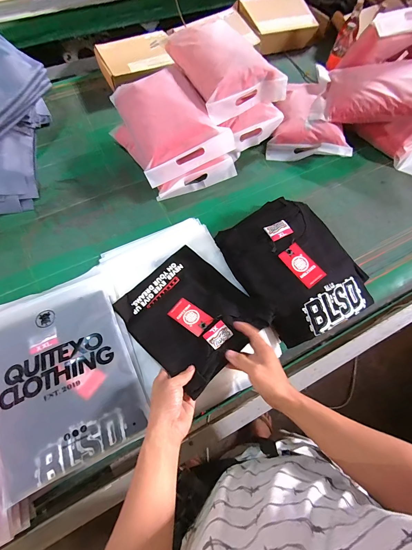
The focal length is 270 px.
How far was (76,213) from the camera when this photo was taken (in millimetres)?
726

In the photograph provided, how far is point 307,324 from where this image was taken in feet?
1.76

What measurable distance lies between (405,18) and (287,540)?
1.21 metres

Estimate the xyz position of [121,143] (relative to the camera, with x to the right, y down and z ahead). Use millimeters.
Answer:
(-259, -400, 838)

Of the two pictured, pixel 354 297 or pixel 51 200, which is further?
pixel 51 200

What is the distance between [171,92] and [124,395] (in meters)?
0.73

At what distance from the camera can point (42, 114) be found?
93.5cm

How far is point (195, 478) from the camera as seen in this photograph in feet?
1.58

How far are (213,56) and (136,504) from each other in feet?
3.01

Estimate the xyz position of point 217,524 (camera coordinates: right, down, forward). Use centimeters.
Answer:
(1.3, 28.6, 31.5)

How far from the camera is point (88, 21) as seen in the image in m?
1.56

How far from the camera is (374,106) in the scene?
0.78 meters

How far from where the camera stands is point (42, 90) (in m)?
0.83

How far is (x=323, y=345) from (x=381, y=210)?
1.404 ft

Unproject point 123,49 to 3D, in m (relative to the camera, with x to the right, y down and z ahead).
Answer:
(-0.303, -0.829, 1.011)

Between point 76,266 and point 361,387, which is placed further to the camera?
point 361,387

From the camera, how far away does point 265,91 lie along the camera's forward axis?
76.1cm

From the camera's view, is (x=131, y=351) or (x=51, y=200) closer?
(x=131, y=351)

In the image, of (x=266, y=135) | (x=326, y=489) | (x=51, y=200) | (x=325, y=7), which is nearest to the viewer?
(x=326, y=489)

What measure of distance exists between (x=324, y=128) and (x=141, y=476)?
0.94m

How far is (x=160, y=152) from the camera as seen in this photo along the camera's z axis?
68.2cm

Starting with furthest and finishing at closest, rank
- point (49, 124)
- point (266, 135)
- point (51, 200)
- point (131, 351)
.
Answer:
point (49, 124), point (266, 135), point (51, 200), point (131, 351)

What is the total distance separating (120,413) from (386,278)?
676 mm
